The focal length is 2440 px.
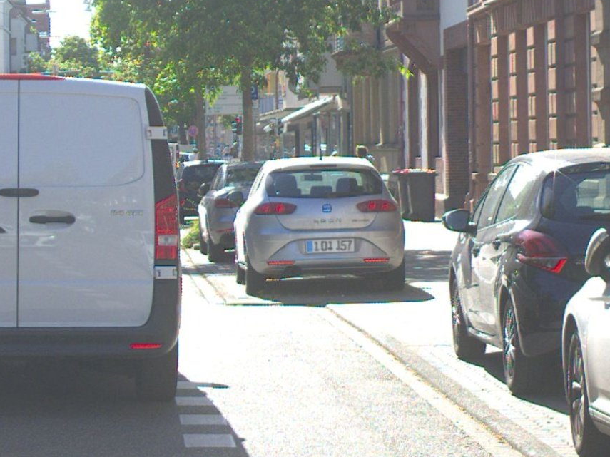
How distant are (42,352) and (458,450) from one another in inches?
92.1

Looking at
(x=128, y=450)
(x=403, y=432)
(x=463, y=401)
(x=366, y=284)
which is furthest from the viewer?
(x=366, y=284)

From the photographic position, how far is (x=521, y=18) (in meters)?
42.3

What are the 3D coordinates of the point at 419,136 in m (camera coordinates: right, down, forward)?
(2.76, -2.19, 58.67)

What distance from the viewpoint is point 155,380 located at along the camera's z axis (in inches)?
518

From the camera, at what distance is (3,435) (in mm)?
12687

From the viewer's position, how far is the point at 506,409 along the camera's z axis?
46.3ft

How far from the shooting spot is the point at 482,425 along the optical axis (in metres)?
13.6

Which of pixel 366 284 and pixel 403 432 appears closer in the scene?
pixel 403 432

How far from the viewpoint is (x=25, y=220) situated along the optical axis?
12970mm

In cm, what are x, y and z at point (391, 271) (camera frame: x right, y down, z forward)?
(92, 45, 2633)

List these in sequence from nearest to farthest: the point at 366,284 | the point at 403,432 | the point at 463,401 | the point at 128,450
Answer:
1. the point at 128,450
2. the point at 403,432
3. the point at 463,401
4. the point at 366,284

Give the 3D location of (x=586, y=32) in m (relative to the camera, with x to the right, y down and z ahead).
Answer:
(4.29, -2.97, 37.31)

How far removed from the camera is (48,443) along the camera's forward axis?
12239 millimetres

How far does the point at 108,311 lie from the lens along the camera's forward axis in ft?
43.2

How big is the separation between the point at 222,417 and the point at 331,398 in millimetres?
1273

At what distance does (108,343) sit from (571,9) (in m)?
25.6

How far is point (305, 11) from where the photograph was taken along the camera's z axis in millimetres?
38747

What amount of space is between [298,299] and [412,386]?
9.05 m

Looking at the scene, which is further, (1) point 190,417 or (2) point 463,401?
(2) point 463,401

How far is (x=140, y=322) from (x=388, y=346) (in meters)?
5.66

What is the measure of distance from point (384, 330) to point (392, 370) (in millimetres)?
3826
